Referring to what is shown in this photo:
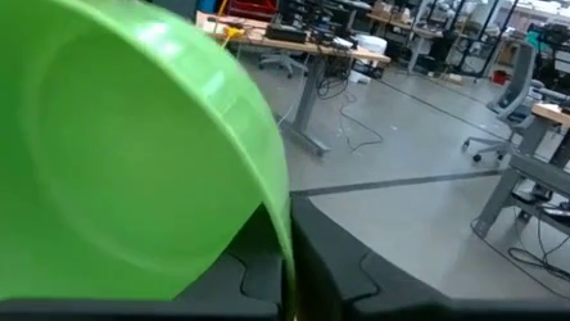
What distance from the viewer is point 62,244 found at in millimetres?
142

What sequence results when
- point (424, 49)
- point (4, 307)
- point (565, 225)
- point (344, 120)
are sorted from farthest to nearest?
point (424, 49)
point (344, 120)
point (565, 225)
point (4, 307)

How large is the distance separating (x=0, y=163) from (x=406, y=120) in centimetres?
454.7

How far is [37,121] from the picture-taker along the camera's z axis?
0.134 meters

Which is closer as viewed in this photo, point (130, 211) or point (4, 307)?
point (4, 307)

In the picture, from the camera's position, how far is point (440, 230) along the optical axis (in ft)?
8.364

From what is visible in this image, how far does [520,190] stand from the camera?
2.732 m

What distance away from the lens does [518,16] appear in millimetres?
5187

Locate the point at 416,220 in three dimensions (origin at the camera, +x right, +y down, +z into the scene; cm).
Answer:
(76.8, 35.0, 257.8)

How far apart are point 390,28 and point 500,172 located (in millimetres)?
2562

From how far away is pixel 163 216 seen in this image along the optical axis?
5.78 inches

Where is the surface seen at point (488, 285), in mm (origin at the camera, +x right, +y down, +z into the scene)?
(989, 612, 2186)

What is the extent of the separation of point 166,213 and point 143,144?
27 mm

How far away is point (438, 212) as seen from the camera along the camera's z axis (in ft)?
9.069

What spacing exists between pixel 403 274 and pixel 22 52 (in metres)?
0.120

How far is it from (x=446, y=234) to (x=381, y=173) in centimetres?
66.6

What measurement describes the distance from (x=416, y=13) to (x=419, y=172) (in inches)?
116.64

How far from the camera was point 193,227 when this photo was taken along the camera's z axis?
146mm

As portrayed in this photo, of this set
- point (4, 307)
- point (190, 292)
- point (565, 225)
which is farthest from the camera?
point (565, 225)

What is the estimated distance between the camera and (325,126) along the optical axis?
11.909 ft

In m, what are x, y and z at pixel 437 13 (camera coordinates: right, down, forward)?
(1.902, -1.861, 5.407)

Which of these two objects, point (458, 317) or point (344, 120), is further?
point (344, 120)

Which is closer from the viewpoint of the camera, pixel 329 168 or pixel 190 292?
pixel 190 292
